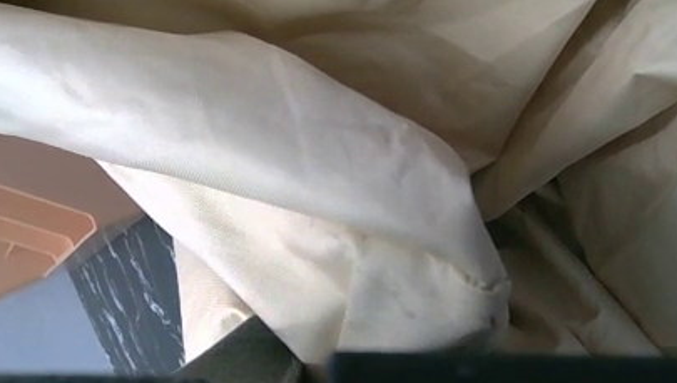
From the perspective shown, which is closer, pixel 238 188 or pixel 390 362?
pixel 390 362

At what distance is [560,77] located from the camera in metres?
0.109

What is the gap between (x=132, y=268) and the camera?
0.569m

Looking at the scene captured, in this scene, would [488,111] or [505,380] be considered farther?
[488,111]

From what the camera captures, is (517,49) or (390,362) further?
(517,49)

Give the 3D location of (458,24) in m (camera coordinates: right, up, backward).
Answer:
(0.017, 0.024, -0.102)

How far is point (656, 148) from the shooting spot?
0.361ft

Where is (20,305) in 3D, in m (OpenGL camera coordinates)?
(-0.335, -0.120, -0.791)

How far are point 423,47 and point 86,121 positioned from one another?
0.048m

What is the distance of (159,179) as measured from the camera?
10.3cm

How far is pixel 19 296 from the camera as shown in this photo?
792 mm

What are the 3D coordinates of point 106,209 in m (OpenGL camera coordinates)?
(-0.138, -0.010, -0.441)

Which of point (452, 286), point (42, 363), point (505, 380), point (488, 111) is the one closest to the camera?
point (505, 380)

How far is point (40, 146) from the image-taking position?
1.409 feet

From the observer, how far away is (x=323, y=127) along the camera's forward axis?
0.292 ft

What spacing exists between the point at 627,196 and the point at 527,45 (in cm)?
3.4

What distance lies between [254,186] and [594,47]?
55 mm

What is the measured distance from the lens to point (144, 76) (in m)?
0.093

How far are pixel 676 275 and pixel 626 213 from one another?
0.042 ft

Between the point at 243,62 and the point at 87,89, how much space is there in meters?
0.020

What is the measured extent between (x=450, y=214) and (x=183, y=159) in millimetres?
34

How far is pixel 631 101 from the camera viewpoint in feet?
0.335

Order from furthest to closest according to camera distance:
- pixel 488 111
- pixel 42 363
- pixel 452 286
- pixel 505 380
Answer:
pixel 42 363 > pixel 488 111 > pixel 452 286 > pixel 505 380
